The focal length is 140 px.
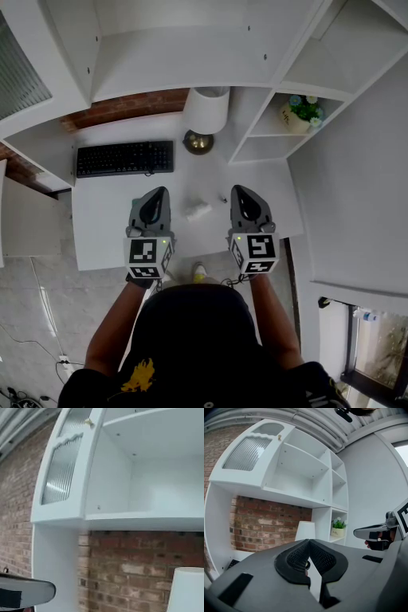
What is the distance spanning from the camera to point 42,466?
65.1 cm

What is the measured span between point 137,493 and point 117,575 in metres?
0.40

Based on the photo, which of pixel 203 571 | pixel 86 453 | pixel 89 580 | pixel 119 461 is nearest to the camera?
pixel 203 571

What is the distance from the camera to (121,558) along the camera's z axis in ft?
2.22

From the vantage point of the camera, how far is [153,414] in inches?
15.68

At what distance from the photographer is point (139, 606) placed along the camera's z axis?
56.2 centimetres

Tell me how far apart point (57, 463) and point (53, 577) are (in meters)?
0.47

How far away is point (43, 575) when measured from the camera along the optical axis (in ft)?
1.98

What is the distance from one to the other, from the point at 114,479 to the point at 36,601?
472mm

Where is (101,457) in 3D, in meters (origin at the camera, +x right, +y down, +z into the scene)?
(-0.009, -0.174, 0.508)

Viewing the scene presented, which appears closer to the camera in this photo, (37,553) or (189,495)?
(189,495)

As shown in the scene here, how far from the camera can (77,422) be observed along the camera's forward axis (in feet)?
1.95

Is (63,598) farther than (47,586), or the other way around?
(63,598)

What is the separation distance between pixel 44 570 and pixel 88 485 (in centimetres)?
40.5

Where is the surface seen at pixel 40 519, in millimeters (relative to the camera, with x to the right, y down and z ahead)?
(-224, 29, 564)

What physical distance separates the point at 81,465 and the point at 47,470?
0.22 m

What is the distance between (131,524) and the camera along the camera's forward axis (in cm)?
43.2

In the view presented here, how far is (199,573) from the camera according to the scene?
26.2 centimetres

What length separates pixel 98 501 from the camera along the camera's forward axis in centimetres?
48.8

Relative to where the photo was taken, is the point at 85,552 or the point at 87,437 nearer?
the point at 87,437

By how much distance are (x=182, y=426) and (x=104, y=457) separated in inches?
10.77

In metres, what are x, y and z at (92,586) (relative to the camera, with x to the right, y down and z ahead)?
(-0.076, 0.408, 0.759)

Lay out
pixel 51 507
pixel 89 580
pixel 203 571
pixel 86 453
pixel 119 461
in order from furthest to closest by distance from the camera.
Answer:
1. pixel 89 580
2. pixel 119 461
3. pixel 51 507
4. pixel 86 453
5. pixel 203 571
